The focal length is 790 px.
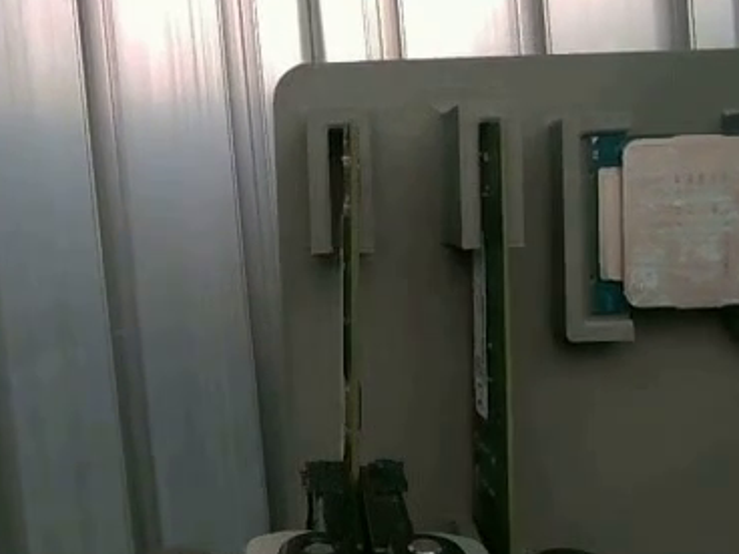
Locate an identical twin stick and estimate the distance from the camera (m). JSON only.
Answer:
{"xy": [488, 292], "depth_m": 0.196}

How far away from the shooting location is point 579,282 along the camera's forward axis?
205 millimetres

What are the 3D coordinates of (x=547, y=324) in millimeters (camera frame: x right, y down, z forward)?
(47, 12, 215)

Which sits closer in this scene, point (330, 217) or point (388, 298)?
point (330, 217)

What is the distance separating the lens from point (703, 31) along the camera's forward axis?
0.723 ft

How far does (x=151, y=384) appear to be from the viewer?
0.22 metres

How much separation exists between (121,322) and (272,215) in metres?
0.05

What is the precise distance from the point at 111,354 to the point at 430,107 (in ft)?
0.37

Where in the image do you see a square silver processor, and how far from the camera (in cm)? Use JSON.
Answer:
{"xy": [697, 221], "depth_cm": 20.2}

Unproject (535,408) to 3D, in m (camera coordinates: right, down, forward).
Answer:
(0.044, 0.035, 0.218)

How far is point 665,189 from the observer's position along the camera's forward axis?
7.89 inches

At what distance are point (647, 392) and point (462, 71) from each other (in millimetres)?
99

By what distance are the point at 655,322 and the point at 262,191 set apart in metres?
0.11

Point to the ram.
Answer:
(348, 271)

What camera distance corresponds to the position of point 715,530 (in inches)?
8.88

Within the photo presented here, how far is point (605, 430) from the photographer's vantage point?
220mm

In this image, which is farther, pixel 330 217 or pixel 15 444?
pixel 15 444

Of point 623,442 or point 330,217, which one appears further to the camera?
point 623,442

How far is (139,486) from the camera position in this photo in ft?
0.73

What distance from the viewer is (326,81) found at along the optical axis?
0.21m

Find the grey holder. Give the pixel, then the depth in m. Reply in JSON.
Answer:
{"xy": [633, 452], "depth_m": 0.221}
